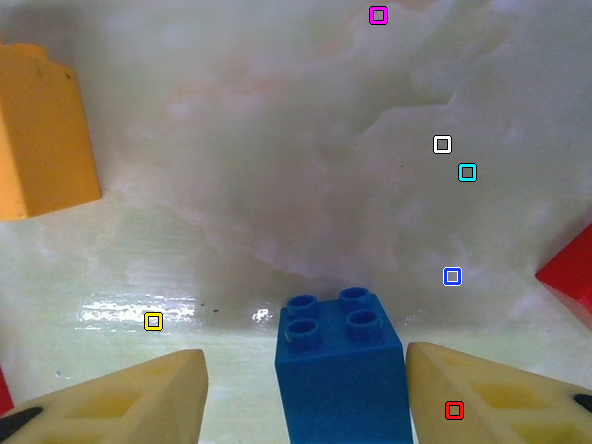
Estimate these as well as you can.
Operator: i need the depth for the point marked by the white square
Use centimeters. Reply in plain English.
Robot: The camera is separated from the point marked by the white square by 10.8 cm.
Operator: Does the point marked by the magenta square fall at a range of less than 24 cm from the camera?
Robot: yes
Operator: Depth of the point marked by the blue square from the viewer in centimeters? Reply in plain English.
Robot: From the viewpoint of this photo, the point marked by the blue square is 11.6 cm away.
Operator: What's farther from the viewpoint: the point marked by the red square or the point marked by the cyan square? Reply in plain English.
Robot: Of the point marked by the red square and the point marked by the cyan square, the camera is farther from the point marked by the cyan square.
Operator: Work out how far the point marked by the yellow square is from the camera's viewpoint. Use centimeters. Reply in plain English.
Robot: The range from the camera to the point marked by the yellow square is 12.0 cm.
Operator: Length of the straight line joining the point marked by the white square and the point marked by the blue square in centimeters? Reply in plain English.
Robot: The actual distance between the point marked by the white square and the point marked by the blue square is close to 4.2 cm.
